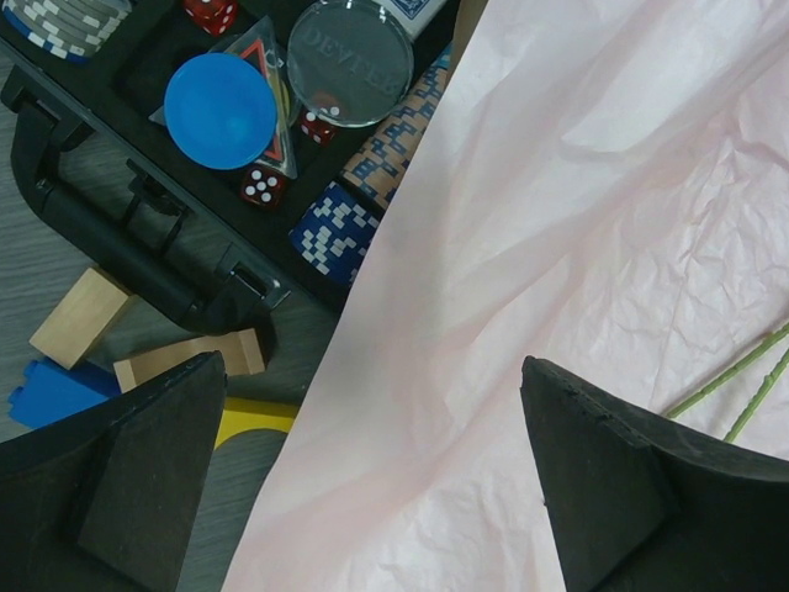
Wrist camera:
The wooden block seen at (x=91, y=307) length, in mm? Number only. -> 52
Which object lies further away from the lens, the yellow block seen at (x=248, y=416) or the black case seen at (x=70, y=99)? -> yellow block
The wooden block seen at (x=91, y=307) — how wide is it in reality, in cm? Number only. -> 2.6
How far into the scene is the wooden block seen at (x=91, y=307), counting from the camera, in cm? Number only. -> 27.1
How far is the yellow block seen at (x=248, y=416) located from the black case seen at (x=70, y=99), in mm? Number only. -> 175
